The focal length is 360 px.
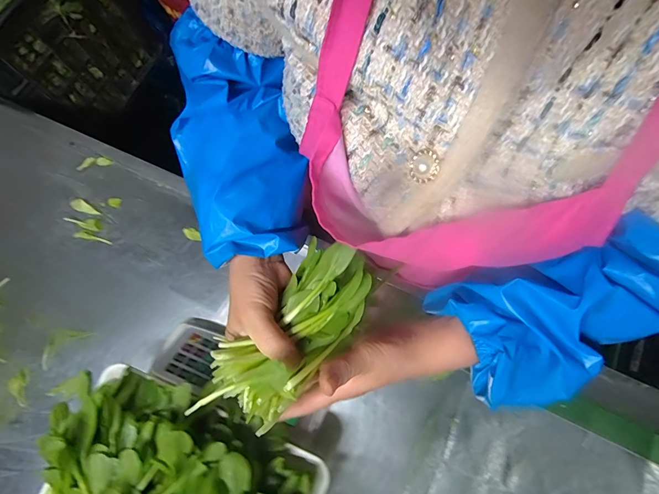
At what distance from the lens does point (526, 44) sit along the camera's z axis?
0.156 meters

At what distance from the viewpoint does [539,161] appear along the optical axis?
0.604 feet

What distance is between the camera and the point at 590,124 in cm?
16.4

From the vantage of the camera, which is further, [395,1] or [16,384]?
[16,384]

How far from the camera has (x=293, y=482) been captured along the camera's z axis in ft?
1.150

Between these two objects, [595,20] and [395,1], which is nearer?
[595,20]

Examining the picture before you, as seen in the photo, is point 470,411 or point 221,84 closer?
point 221,84

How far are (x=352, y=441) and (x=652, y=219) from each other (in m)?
0.408

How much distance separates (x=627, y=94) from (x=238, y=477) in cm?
39.3

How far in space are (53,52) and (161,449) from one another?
0.690m

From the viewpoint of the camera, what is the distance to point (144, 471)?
330mm

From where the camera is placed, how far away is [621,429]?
1.494ft

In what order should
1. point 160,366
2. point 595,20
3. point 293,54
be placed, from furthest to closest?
point 160,366 → point 293,54 → point 595,20

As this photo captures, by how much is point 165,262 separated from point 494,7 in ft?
1.673

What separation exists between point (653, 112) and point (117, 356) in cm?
60.3

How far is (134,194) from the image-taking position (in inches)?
21.85

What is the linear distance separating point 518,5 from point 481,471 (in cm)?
49.9

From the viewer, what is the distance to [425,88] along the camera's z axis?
17.9 centimetres

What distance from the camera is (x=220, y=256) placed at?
0.322 m

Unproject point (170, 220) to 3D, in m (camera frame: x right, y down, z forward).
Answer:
(-0.243, -0.041, 0.543)

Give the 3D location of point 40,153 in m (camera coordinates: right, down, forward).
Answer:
(-0.461, -0.149, 0.570)

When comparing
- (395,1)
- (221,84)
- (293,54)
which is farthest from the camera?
(221,84)

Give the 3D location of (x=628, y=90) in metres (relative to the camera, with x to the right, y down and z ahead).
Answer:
(0.130, -0.068, 0.156)
